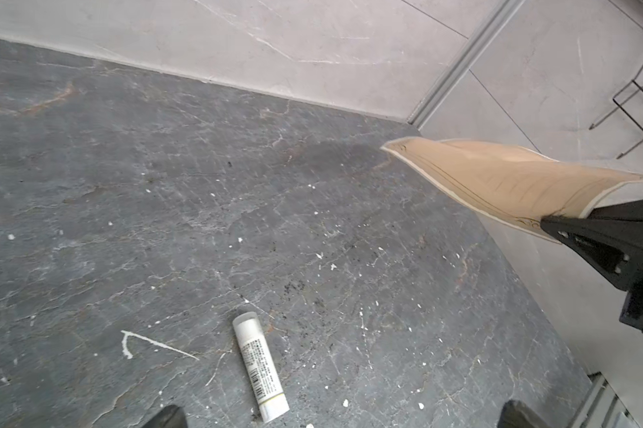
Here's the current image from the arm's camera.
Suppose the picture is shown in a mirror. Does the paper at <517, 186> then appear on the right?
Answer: no
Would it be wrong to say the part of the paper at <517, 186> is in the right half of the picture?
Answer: no
